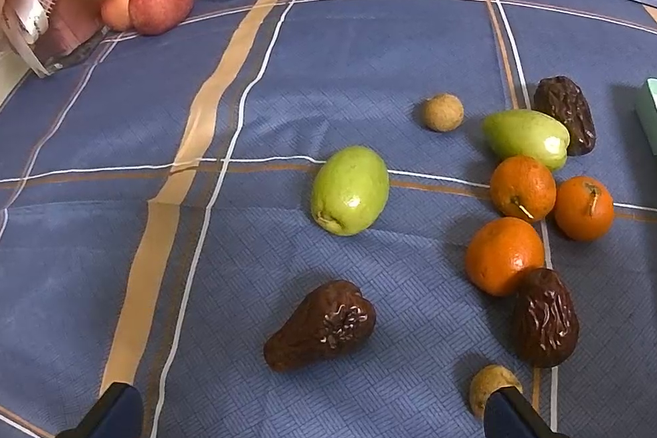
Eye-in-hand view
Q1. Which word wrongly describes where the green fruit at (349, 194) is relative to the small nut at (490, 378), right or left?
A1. right

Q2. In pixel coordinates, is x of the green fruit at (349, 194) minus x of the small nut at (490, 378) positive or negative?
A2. negative

